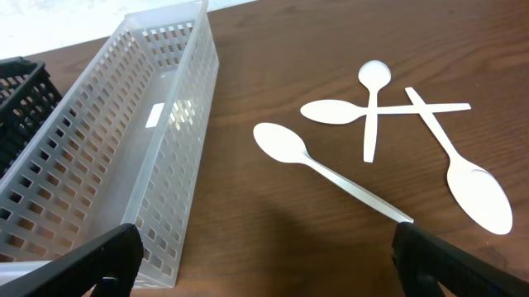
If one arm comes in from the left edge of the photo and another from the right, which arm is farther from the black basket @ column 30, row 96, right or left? Right.
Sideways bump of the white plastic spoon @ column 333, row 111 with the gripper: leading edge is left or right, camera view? Right.
